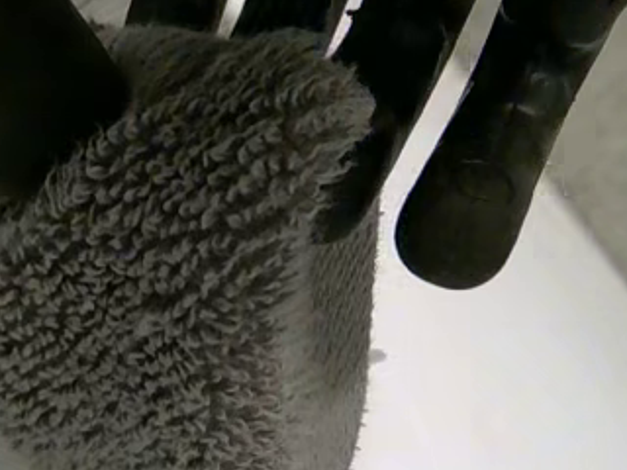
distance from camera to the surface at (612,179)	663 mm
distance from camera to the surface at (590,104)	657 mm
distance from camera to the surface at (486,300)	514 mm
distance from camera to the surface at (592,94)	655 mm
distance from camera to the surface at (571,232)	655 mm
